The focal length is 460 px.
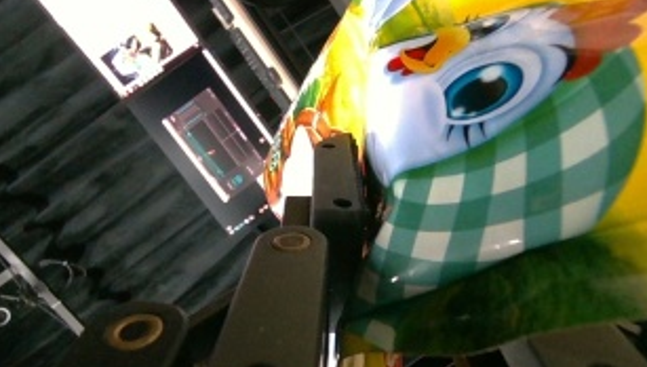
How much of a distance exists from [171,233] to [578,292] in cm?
251.4

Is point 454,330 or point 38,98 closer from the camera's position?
point 454,330

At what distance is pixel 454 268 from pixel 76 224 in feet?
8.604

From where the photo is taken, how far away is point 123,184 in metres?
2.352

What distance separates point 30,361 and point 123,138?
1.238 metres

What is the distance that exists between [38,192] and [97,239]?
35.9 cm

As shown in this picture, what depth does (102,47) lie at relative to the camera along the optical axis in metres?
1.712

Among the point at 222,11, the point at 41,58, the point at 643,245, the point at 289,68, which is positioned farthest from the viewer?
the point at 41,58

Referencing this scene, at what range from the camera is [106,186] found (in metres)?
2.345

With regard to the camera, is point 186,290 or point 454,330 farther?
point 186,290

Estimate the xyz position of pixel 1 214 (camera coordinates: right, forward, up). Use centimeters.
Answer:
(-158.5, 230.3, -14.9)

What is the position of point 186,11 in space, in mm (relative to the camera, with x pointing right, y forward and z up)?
(-545, 1832, 687)

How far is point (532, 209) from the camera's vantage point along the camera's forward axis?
0.222 feet

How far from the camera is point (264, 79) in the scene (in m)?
1.747

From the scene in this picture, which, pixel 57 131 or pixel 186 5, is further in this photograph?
pixel 57 131

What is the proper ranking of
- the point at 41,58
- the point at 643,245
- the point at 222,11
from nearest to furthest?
the point at 643,245
the point at 222,11
the point at 41,58

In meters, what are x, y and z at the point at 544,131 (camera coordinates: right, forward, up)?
(0.033, 0.067, 0.008)

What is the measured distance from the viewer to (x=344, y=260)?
0.289 ft

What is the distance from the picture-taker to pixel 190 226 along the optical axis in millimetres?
2429

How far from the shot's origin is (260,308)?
64mm

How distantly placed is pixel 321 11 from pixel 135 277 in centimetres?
164.4

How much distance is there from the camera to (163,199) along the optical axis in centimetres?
238.6

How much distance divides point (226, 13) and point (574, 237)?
1704 mm
